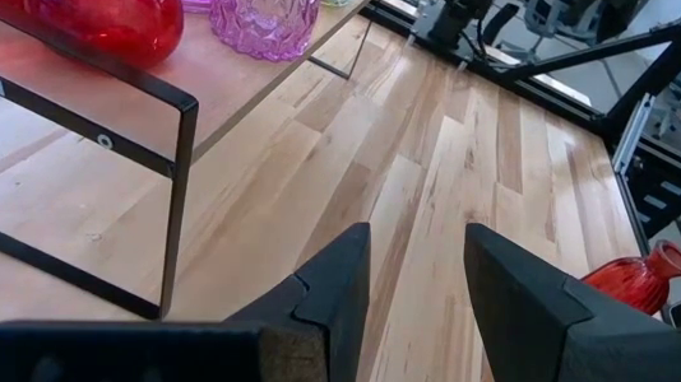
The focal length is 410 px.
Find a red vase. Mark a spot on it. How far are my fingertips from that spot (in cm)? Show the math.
Where the fingertips would meet: at (423, 242), depth ≈ 11.0 cm
Red vase: at (630, 279), depth ≈ 39.6 cm
Ahead = object depth - fingertip depth = 39.6 - 11.0 = 28.6 cm
Right of the fingertips ≈ 22.7 cm
Down from the fingertips ≈ 8.7 cm
Total distance = sqrt(ahead^2 + right^2 + down^2) = sqrt(28.6^2 + 22.7^2 + 8.7^2) = 37.5 cm
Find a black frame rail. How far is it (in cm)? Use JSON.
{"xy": [171, 167], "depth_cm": 18.9}
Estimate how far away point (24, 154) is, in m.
0.318
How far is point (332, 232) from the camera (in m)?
0.382
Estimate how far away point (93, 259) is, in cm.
28.3
